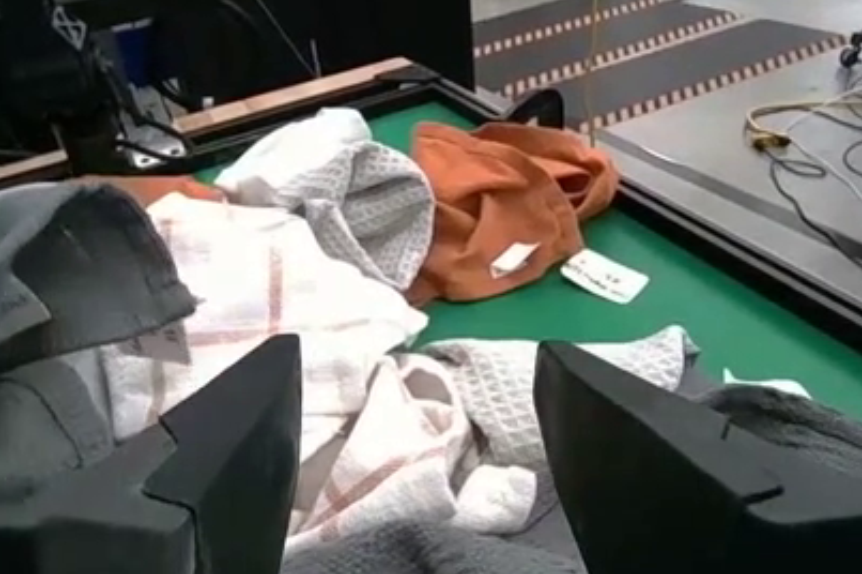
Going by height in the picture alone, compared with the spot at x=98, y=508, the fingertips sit higher.
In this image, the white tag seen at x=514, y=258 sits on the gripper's right.
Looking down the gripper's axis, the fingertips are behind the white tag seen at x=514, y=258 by 34.3 centimeters.
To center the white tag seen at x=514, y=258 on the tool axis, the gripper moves 9.4 centimeters to the right and 11.9 centimeters down.
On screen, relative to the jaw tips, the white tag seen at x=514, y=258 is higher.
